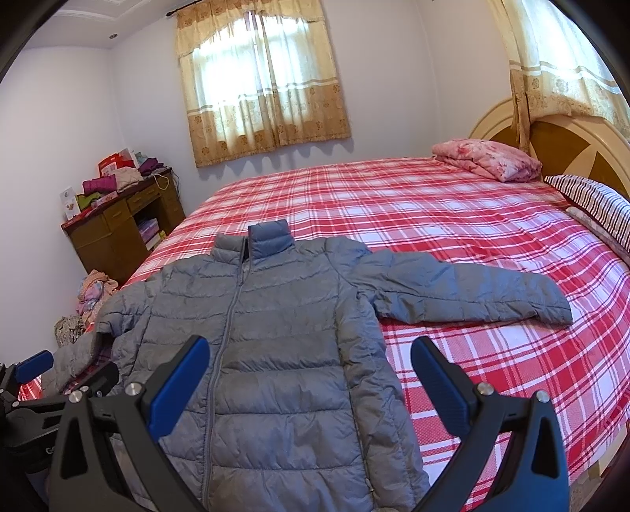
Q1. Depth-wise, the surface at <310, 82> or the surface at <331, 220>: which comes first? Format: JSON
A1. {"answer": "surface at <331, 220>"}

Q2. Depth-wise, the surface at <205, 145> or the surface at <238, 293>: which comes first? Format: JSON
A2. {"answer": "surface at <238, 293>"}

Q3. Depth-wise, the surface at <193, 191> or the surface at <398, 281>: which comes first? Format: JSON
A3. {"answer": "surface at <398, 281>"}

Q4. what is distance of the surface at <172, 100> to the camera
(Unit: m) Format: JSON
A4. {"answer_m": 1.63}

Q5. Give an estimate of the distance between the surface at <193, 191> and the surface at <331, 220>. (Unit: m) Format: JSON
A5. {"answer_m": 2.10}

